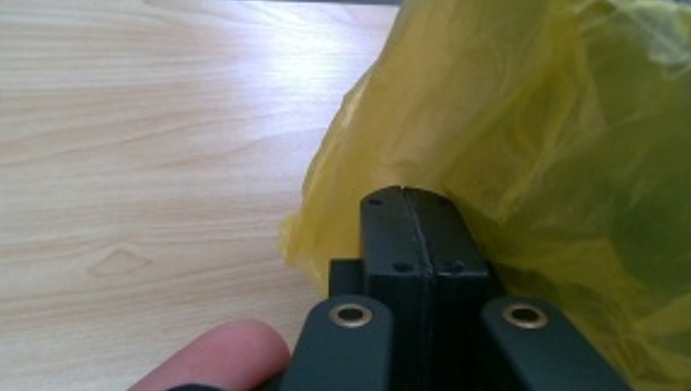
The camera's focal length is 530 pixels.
When pixel (520, 47) and pixel (10, 276) are compared by camera distance, the farther is pixel (10, 276).
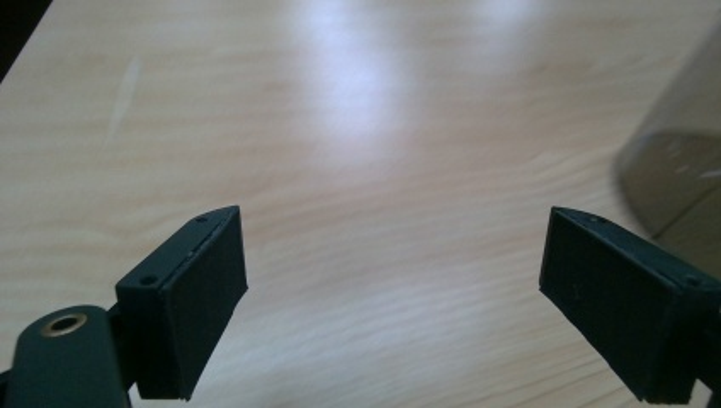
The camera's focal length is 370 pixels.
When pixel (203, 102) and pixel (692, 374) are compared by camera distance, the farther is pixel (203, 102).
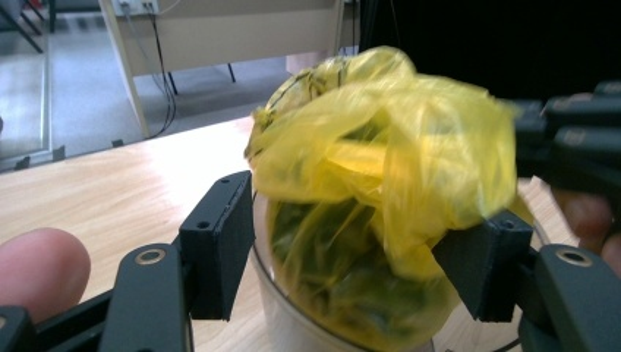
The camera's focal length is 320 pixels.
When pixel (494, 209) and pixel (557, 122) are compared by camera distance, the farther is pixel (557, 122).
